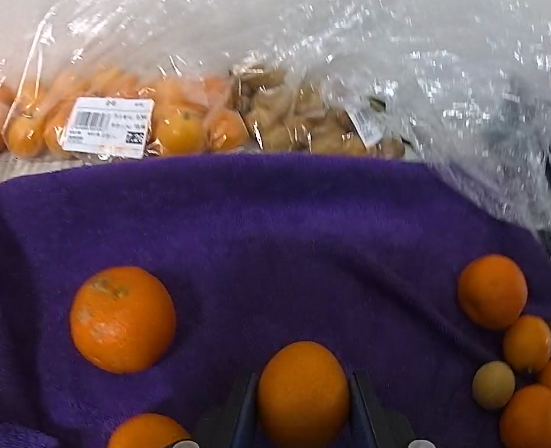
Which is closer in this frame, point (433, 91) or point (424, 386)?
point (424, 386)

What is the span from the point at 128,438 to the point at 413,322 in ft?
0.478

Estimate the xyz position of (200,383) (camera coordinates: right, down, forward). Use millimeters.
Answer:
(-30, 61, 129)

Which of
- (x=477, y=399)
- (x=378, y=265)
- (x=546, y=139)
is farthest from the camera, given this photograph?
(x=546, y=139)

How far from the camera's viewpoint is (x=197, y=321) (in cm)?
14.9

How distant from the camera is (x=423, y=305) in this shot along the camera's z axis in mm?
176

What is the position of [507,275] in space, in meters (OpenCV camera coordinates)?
(0.123, 0.023, 0.162)

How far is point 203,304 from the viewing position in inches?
6.14

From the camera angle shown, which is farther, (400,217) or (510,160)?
(510,160)

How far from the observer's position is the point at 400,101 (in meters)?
0.230

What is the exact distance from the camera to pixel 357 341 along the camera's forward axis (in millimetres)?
159

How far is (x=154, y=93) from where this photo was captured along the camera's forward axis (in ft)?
0.688

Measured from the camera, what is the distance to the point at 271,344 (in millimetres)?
149

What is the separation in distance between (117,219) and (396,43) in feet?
0.719

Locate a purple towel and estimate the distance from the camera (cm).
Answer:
(285, 235), 19.5 cm

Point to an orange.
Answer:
(303, 399)

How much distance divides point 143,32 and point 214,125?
9.1cm

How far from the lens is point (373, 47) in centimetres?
23.1

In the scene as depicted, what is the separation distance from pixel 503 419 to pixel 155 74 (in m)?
0.288
